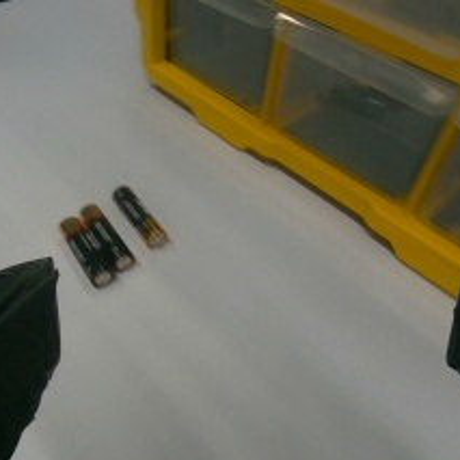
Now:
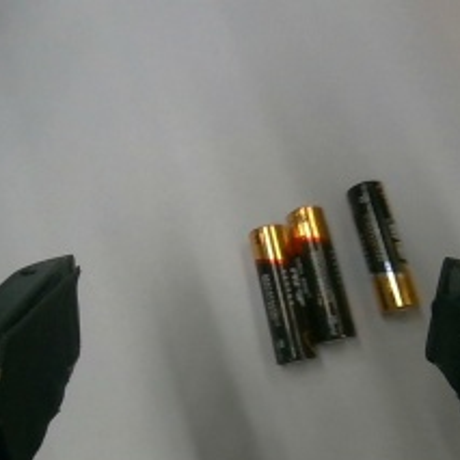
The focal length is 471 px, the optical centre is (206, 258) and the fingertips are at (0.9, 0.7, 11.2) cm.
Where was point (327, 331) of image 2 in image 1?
[114, 256]
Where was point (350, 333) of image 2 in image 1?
[133, 260]
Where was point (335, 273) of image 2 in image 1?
[111, 228]
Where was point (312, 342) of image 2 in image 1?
[108, 266]
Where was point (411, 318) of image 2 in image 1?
[167, 246]
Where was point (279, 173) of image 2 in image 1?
[68, 196]
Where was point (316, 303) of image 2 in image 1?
[105, 247]
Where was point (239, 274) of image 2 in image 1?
[57, 249]
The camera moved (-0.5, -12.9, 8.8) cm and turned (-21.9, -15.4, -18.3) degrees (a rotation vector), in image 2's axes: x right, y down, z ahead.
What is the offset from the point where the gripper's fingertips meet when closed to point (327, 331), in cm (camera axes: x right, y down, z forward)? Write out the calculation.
In image 1: (114, 256)
Lens distortion: small
Corrected for the turn = (114, 256) rotated by (21.9, 15.4, 18.3) degrees = (275, 59)
Parallax in y = 59 - 331 = -272 px
Pixels from centre = 59 - 258 = -199 px
Depth = (focal length * move down - pixels from centre * move ahead) / parallax = (471 * (-12.9) - (-199) * 8.8) / (-272) = (-6075.9 - (-1751.2)) / (-272) = -4324.7 / (-272) = 15.9 cm
Right of the camera = (x - centre x) * depth / focal length = (327 - 206) * 15.9 / 471 = 4.1 cm
Down from the camera = (y - centre y) * depth / focal length = (331 - 258) * 15.9 / 471 = 2.5 cm
From the fingertips = (right, down, depth) - fingertips = (4.1, 2.5, 15.9) - (0.9, 0.7, 11.2) = (3.2, 1.8, 4.7) cm
Would the fingertips close on that exact spot? no
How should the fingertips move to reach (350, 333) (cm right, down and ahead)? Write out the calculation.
In image 1: (133, 260)
Lens distortion: small
Corrected for the turn = (133, 260) rotated by (21.9, 15.4, 18.3) degrees = (293, 69)
Parallax in y = 69 - 333 = -264 px
Pixels from centre = 69 - 258 = -189 px
Depth = (focal length * move down - pixels from centre * move ahead) / parallax = (471 * (-12.9) - (-189) * 8.8) / (-264) = (-6075.9 - (-1663.2)) / (-264) = -4412.7 / (-264) = 16.7 cm
Right of the camera = (x - centre x) * depth / focal length = (350 - 206) * 16.7 / 471 = 5.1 cm
Down from the camera = (y - centre y) * depth / focal length = (333 - 258) * 16.7 / 471 = 2.7 cm
From the fingertips = (right, down, depth) - fingertips = (5.1, 2.7, 16.7) - (0.9, 0.7, 11.2) = (4.2, 2.0, 5.5) cm
Would the fingertips close on that exact spot? no
